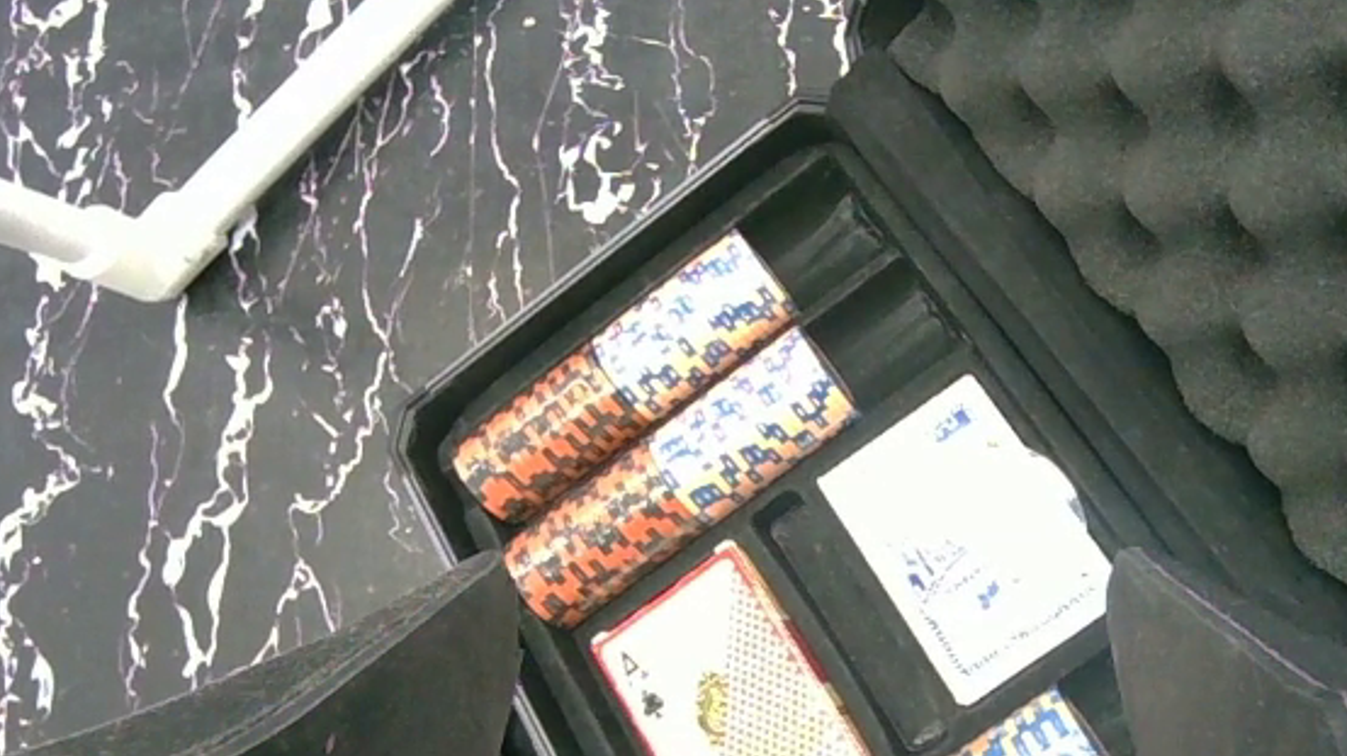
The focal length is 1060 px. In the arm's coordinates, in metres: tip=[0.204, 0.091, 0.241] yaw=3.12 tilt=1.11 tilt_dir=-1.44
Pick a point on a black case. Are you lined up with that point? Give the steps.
Black case: pixel (922, 266)
Spot straight below the gripper: (1007, 623)
Gap right in the picture: about -0.022 m
Gap up in the picture: about 0.119 m
Picture right, in the arm's axes = (cos(yaw), sin(yaw)) = (cos(3.12), sin(3.12)) = (-1.000, 0.022)
Picture up, in the arm's axes = (-sin(yaw), cos(yaw)) = (-0.022, -1.000)
Move = gap right * picture right + gap up * picture up = -0.022 * (-1.000, 0.022) + 0.119 * (-0.022, -1.000) = (0.019, -0.119) m
New position = tip + move = (0.204, 0.091) + (0.019, -0.119) = (0.223, -0.028) m
Length of the move = sqrt(0.019^2 + (-0.119)^2) = 0.121 m
Lined up (within 0.02 m)? 0.121 >= 0.02, so no
